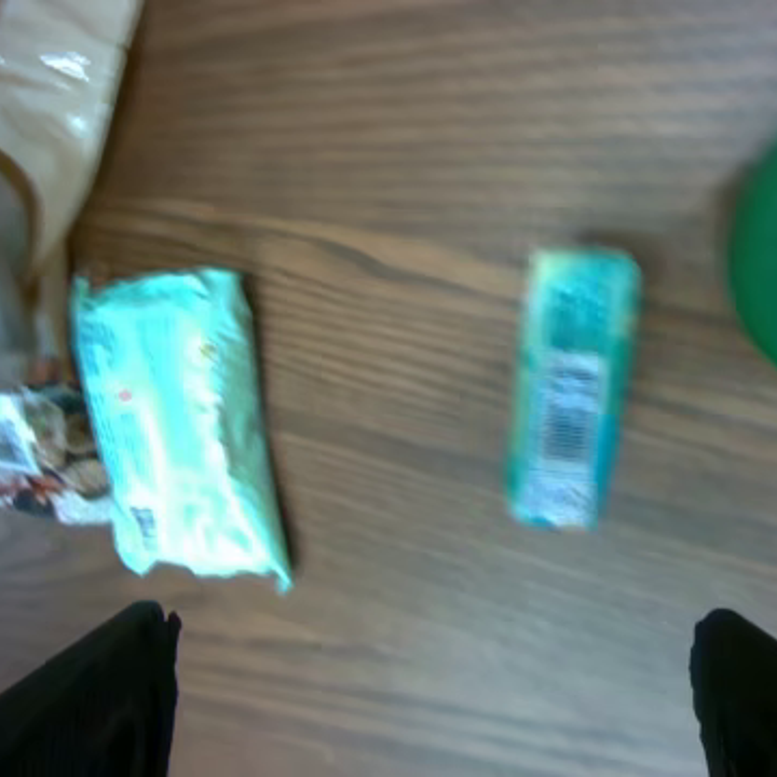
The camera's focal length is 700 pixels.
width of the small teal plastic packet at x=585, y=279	2.8 cm
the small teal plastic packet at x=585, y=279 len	7.4 cm
